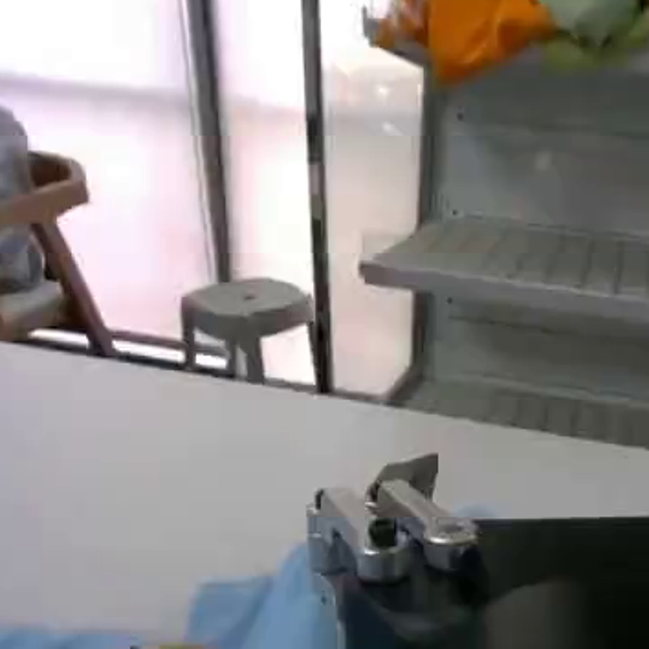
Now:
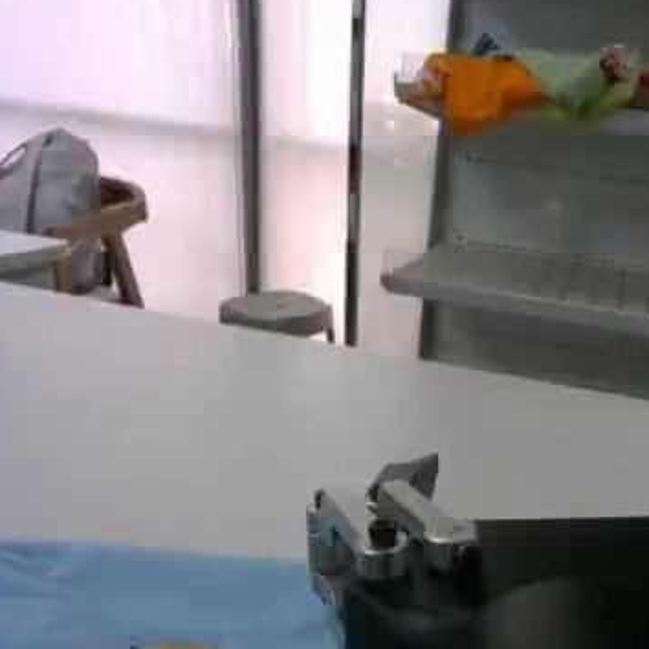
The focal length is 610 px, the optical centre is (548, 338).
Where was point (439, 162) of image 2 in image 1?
[425, 123]
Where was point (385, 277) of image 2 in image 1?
[365, 266]
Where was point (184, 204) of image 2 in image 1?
[140, 182]
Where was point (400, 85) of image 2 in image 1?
[370, 21]
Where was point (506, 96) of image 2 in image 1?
[506, 30]
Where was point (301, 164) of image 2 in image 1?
[271, 130]
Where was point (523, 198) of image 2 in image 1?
[527, 163]
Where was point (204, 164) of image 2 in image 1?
[156, 133]
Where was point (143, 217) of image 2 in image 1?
[84, 198]
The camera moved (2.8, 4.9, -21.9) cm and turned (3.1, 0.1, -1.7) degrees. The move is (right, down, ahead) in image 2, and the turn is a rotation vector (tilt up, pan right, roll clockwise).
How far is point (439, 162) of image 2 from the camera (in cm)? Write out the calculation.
Same point in image 1: (425, 123)
Lens distortion: small
Without the rotation = (425, 123) rotated by (-3.1, -0.1, 1.7) degrees = (432, 156)
Shift in x = 432 − 439 = -7 px, too small to triangulate
Estimated depth ≈ 149.9 cm
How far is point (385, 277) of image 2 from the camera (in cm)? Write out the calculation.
Same point in image 1: (365, 266)
Lens distortion: small
Without the rotation = (365, 266) rotated by (-3.1, -0.1, 1.7) degrees = (367, 294)
Shift in x = 367 − 385 = -18 px
Pixels from centre = 367 − 548 = -181 px
Depth = (focal length × move right − pixels from centre × move ahead) ÷ shift = (610 × 2.8 − (-181) × (-21.9)) ÷ (-18) = (1708 − 3963.9) ÷ (-18) = -2255.9 ÷ (-18) = 125.3 cm
